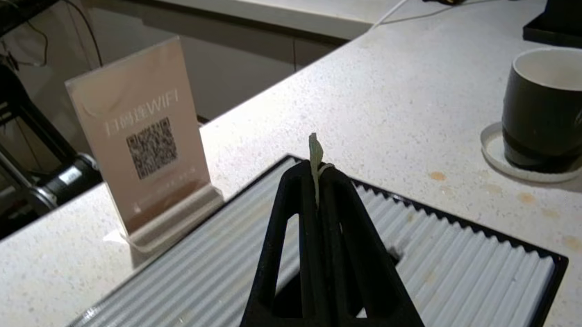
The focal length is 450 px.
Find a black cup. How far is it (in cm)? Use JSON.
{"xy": [563, 121], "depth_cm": 38.7}
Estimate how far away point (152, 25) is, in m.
1.30
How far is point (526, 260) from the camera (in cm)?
16.5
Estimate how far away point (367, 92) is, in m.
0.60
